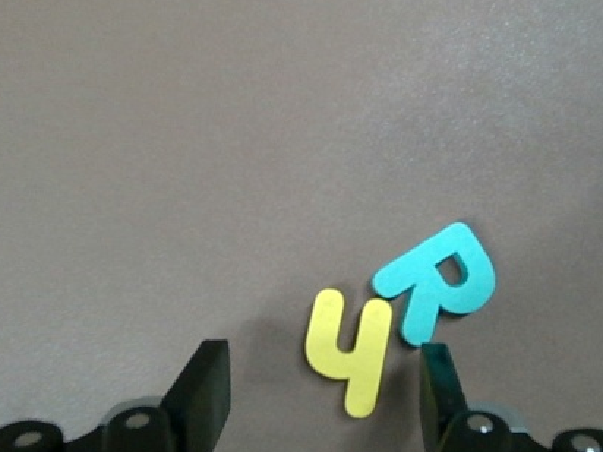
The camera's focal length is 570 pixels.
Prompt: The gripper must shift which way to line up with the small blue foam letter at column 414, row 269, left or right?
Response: Right.

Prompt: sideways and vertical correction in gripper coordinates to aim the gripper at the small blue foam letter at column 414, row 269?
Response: Right 2.7 cm, then up 3.3 cm.

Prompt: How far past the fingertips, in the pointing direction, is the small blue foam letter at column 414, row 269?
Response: Around 0.7 cm.

